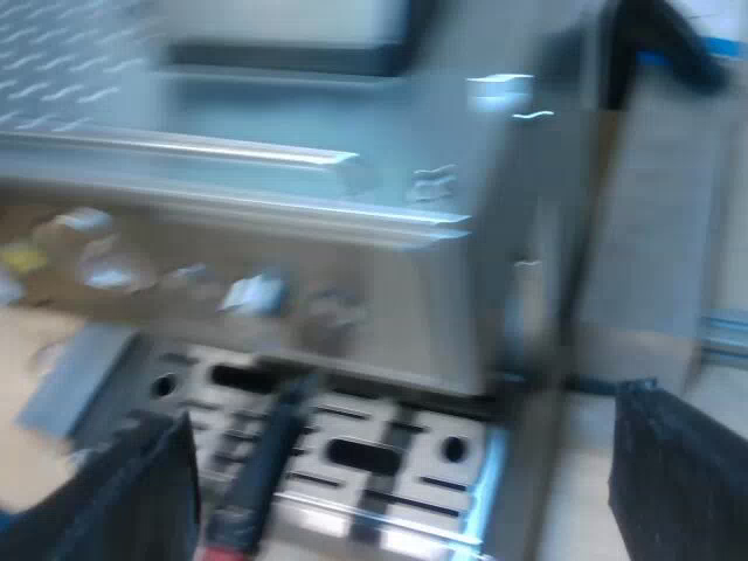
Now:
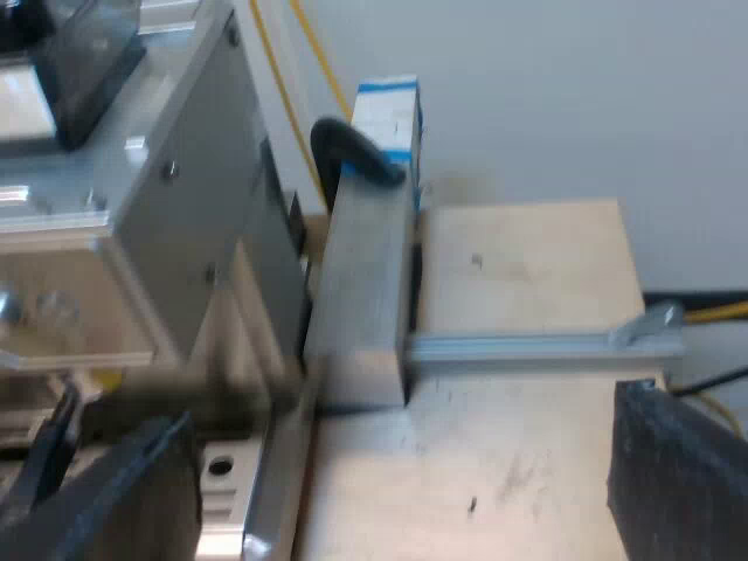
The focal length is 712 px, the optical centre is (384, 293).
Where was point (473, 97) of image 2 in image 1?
out of view
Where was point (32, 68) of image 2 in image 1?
out of view
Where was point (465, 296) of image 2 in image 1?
out of view
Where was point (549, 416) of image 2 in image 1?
out of view
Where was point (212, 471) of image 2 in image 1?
[444, 451]
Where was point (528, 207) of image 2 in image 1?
out of view
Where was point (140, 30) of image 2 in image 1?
out of view
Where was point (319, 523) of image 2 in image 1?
[558, 529]
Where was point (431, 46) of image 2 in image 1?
out of view
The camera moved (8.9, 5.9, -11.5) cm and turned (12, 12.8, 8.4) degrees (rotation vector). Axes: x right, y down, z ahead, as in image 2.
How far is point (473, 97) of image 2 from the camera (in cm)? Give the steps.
Same point in image 1: out of view, so can't triangulate
Estimated depth: about 124.5 cm
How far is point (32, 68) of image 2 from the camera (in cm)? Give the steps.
Same point in image 1: out of view, so can't triangulate
Estimated depth: about 31.5 cm
